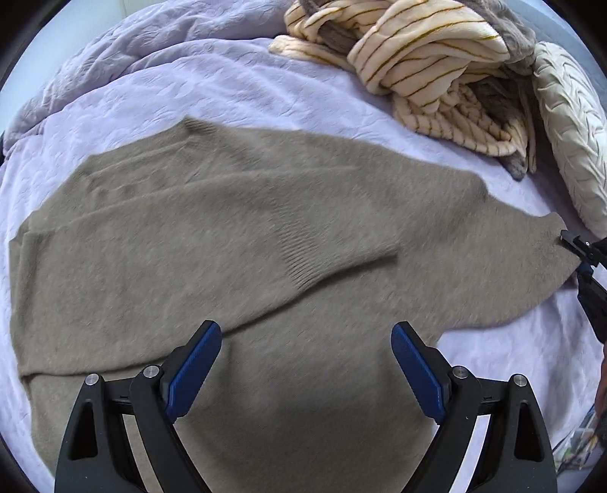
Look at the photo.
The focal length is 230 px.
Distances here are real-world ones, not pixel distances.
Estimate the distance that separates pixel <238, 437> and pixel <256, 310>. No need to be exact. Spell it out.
Nine centimetres
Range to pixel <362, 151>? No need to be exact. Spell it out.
Eighteen centimetres
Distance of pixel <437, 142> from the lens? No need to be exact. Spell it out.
Twenty centimetres
